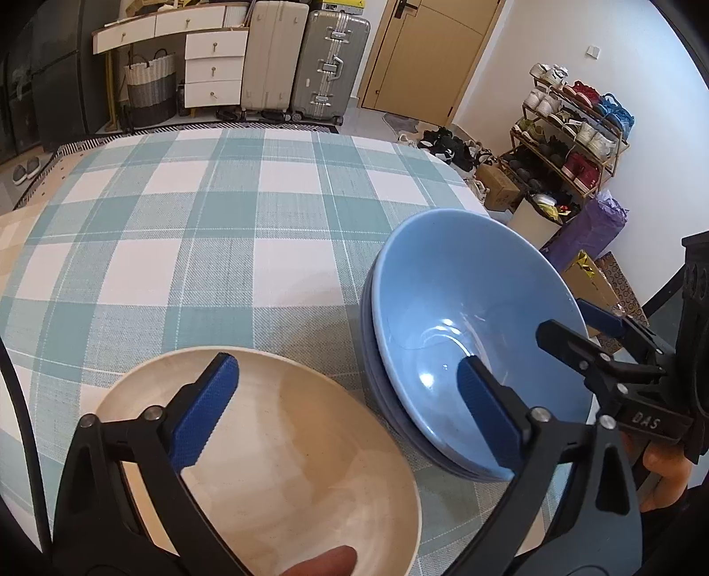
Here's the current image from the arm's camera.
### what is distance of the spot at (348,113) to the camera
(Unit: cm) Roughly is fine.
226

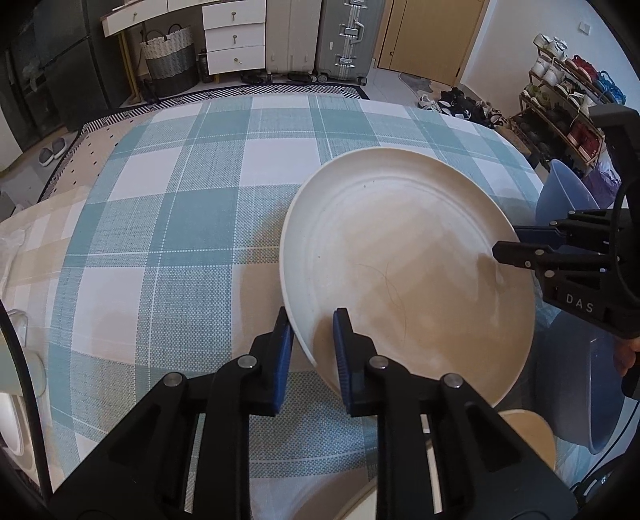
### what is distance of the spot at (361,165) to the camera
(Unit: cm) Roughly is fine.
18

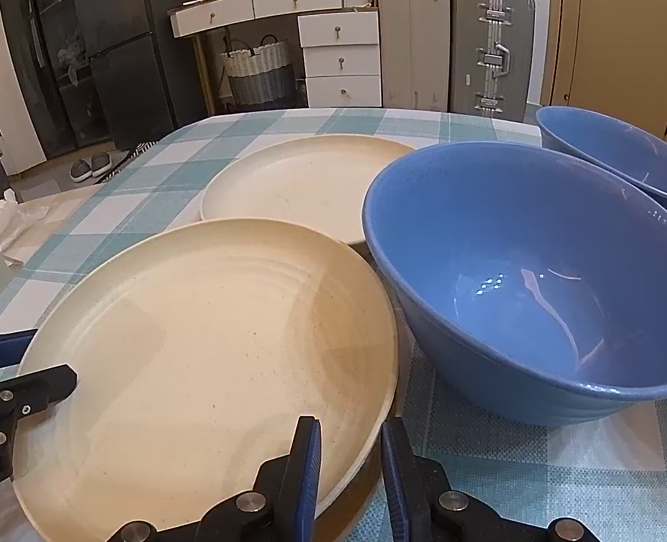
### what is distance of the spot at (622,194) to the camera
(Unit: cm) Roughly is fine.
19

